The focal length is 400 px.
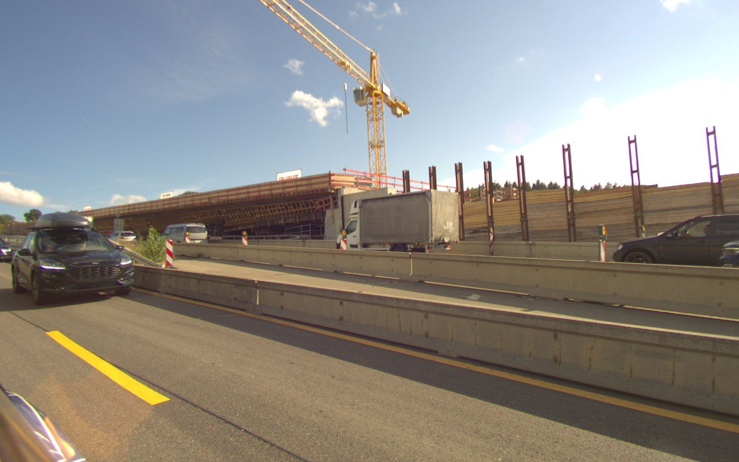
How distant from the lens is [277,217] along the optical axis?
4099cm

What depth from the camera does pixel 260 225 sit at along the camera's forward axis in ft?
138

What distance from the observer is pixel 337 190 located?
33661 millimetres

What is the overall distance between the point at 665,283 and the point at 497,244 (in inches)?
551

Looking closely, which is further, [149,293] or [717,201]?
[717,201]

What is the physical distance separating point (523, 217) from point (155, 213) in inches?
1837

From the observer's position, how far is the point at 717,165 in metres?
18.4

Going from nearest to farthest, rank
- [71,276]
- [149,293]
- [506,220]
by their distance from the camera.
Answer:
[71,276], [149,293], [506,220]

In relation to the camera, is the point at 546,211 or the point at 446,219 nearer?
the point at 446,219

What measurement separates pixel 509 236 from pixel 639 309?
682 inches

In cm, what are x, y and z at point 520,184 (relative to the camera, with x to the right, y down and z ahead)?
(888, -268, 2373)

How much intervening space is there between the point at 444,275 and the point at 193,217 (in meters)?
46.5

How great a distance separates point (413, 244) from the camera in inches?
766

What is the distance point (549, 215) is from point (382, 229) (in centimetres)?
968

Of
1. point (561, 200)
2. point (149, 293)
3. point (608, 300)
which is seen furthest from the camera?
point (561, 200)

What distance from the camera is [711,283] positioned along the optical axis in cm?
644

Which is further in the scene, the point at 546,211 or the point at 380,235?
the point at 546,211

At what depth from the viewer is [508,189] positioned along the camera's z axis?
42.3 metres

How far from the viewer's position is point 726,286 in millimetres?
6335

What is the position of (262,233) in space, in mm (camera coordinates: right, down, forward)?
(-11512, 266, 42830)

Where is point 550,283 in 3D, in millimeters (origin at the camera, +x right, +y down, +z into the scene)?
(3786, 1068, 8475)

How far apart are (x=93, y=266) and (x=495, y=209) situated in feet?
69.1

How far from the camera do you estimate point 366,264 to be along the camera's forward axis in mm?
13008
